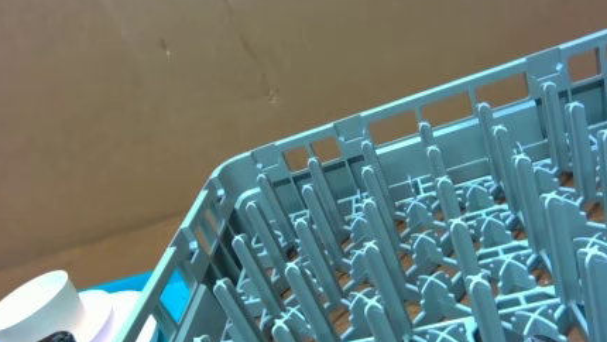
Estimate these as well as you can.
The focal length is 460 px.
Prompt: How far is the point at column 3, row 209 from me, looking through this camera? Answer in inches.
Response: 29.8 in

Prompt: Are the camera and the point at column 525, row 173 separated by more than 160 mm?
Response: yes

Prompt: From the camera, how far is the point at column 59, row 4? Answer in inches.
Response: 23.0 in

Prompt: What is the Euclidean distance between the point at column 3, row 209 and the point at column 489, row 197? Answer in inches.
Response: 29.8 in

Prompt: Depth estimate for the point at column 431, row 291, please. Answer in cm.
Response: 30.9 cm

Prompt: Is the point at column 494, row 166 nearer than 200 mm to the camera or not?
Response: no

